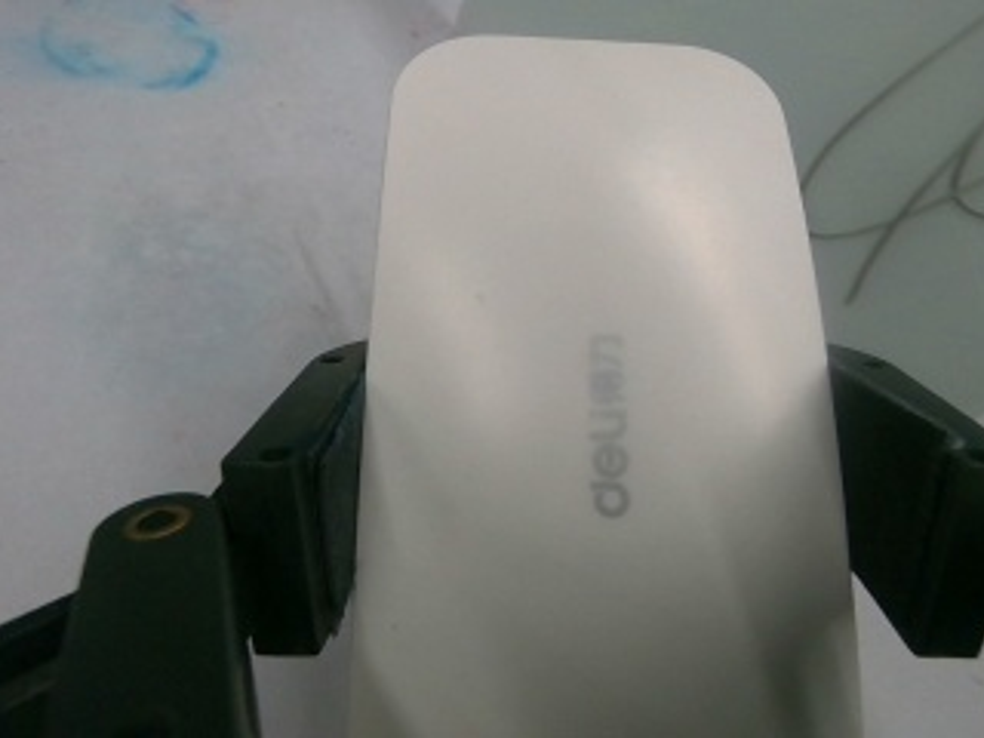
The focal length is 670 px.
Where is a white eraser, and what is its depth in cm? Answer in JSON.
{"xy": [601, 576], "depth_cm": 8.0}
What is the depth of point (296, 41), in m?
0.233
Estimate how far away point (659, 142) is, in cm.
9.6
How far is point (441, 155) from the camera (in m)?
0.095
